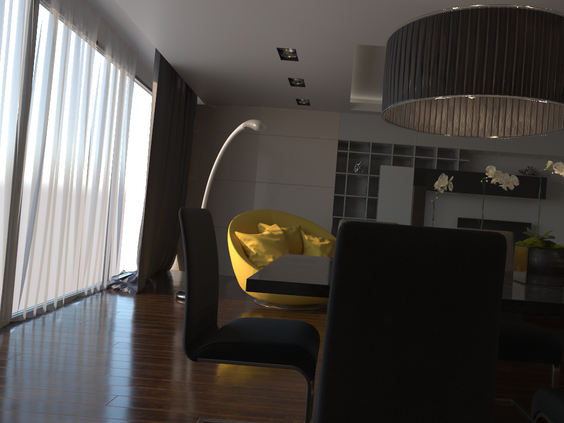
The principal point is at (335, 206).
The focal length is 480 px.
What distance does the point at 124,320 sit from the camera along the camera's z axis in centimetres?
396

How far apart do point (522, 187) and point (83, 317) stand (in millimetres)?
5779

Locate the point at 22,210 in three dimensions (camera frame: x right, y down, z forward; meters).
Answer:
(-2.31, 0.03, 3.57)

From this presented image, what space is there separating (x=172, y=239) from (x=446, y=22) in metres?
5.84

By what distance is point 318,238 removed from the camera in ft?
18.2

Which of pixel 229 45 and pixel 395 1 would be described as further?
pixel 229 45

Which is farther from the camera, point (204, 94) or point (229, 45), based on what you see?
point (204, 94)

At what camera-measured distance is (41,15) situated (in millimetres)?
3579

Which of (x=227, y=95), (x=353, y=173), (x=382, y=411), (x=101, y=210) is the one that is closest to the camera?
(x=382, y=411)

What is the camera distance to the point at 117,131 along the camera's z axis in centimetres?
521

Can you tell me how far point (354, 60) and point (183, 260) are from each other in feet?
12.9

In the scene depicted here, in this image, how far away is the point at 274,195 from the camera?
7041mm

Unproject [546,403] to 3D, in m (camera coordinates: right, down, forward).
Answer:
(0.64, 0.60, 1.48)

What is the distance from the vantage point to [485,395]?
1089mm

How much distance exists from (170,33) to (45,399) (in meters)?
3.20

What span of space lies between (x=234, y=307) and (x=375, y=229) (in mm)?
4035

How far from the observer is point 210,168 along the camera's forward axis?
7.18 m

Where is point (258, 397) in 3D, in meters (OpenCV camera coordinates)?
(-0.40, 1.00, 2.53)

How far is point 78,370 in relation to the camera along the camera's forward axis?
2.72 m

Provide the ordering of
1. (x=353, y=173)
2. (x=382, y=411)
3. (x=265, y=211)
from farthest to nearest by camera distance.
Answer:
(x=353, y=173)
(x=265, y=211)
(x=382, y=411)

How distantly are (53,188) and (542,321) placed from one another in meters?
3.79

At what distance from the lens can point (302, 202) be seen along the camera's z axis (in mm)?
7035

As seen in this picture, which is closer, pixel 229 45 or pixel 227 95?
pixel 229 45
